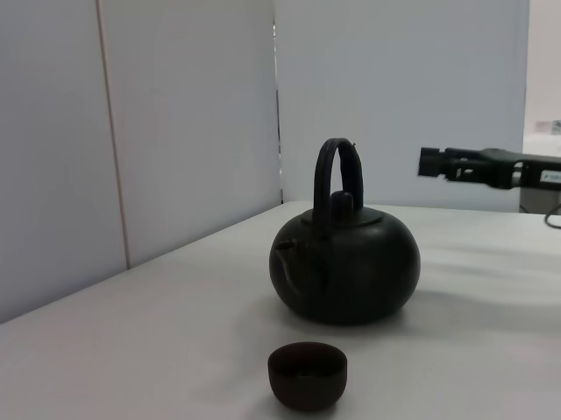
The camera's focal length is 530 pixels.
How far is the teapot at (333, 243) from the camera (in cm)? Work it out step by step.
Physical size ≈ 11.5 cm
Opposite edges: (273, 283), (383, 212)
Apparent size = √((383 − 273)² + (283 − 212)²) = 131 px
Distance = focal length × physical size / apparent size = 530 × 11.5 / 131 = 46.5 cm
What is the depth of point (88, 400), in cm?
36.9
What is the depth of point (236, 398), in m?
0.358
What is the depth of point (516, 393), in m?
0.344
